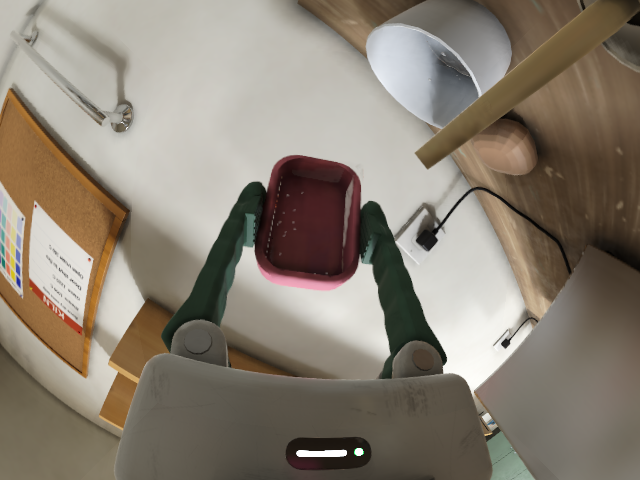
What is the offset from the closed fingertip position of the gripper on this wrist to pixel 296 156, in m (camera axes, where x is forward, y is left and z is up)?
(0.006, 0.013, 0.045)

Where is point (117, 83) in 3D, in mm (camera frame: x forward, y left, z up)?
(233, 331, 256)

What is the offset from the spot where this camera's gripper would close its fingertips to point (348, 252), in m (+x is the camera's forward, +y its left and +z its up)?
(-0.007, -0.026, -0.029)

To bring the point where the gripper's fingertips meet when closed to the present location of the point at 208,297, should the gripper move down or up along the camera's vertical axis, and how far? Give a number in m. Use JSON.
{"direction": "down", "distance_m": 0.042}

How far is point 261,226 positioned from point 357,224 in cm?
6.6

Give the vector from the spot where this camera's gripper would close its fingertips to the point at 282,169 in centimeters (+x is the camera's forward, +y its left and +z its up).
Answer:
(0.6, 2.4, 3.5)

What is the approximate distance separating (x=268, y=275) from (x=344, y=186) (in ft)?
0.329

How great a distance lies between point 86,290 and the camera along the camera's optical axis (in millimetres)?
332

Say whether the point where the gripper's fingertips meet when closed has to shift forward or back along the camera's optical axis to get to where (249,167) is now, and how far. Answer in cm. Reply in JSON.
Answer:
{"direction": "forward", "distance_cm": 16.0}

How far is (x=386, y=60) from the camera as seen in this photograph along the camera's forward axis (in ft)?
0.602

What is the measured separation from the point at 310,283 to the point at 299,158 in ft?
0.318

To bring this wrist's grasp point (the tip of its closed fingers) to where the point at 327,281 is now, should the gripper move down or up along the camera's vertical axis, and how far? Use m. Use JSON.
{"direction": "down", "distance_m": 0.047}

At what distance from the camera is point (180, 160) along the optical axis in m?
0.310

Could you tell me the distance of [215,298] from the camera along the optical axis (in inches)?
3.34

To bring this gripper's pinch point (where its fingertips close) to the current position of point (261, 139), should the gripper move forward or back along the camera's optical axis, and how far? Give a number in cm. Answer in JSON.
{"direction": "forward", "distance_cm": 14.9}

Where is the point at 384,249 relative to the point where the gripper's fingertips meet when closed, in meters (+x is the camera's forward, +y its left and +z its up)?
(-0.041, -0.043, -0.026)

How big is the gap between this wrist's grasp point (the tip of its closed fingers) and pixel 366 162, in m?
0.229

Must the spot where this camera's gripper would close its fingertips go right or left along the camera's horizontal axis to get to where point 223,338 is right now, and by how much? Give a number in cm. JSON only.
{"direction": "left", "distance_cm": 2.4}

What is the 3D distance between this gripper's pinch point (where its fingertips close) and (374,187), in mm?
236

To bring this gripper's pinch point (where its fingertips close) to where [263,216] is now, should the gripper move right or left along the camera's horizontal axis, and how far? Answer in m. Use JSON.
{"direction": "left", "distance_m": 0.032}
